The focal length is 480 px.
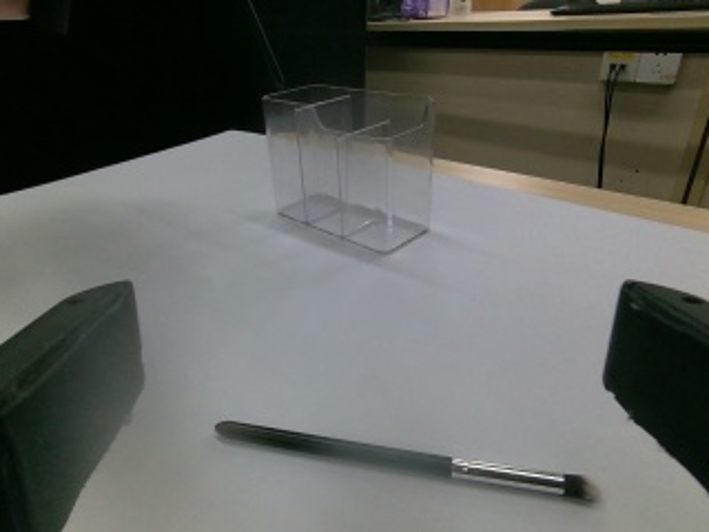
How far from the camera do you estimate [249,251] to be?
36.3cm

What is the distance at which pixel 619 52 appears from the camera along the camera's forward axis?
124.1 cm

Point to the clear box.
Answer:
(355, 167)

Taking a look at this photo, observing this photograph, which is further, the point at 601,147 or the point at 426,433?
the point at 601,147

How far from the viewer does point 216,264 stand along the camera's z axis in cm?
34.9

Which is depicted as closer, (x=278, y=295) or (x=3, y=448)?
(x=3, y=448)

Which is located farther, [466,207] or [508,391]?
[466,207]

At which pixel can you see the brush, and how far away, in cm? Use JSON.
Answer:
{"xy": [393, 453], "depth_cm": 19.5}

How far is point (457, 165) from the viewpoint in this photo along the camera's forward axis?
1.917ft

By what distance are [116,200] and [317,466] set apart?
388 millimetres

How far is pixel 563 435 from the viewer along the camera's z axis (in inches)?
8.13

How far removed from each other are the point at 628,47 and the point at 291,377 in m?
1.320

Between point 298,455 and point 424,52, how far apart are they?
63.74 inches

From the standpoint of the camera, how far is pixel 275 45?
110.9 centimetres

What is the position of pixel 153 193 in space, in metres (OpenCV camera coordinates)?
(-0.207, -0.075, 0.486)

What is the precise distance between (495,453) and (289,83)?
44.08 inches

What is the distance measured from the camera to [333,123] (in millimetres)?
376

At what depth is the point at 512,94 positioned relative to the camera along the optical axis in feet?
4.862

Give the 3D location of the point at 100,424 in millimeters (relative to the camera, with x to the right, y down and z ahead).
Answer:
(-38, 24, 70)
